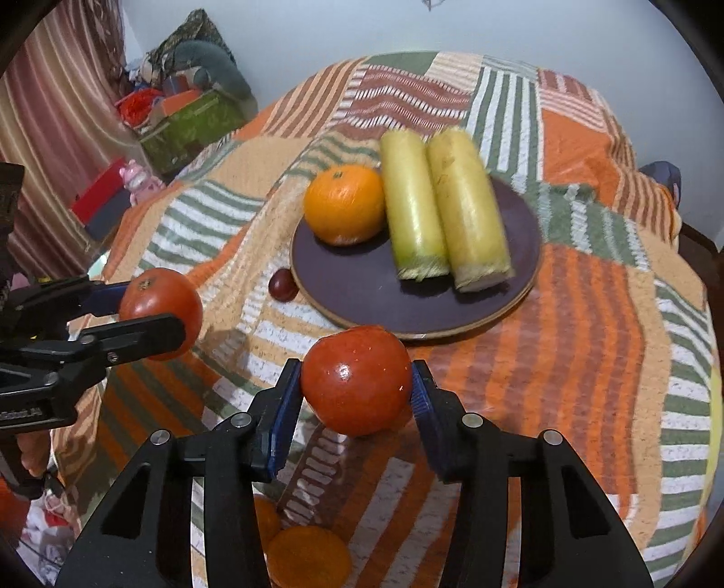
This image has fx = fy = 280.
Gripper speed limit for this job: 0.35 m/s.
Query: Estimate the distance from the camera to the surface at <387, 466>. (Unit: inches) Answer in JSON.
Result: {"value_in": 4.6}
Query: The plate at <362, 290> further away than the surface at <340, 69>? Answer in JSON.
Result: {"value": false}
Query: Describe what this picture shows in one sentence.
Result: A black gripper holds a shiny red round object above a colourful patterned cloth, with a dark plate of produce behind it and another gripper at the left.
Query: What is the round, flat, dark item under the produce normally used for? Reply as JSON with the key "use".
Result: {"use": "holding or serving food"}
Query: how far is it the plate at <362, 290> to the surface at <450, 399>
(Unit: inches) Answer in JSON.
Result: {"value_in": 4.4}
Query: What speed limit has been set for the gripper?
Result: The gripper's speed limit is 0.35 m/s.
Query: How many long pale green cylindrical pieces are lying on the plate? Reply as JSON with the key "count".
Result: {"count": 2}
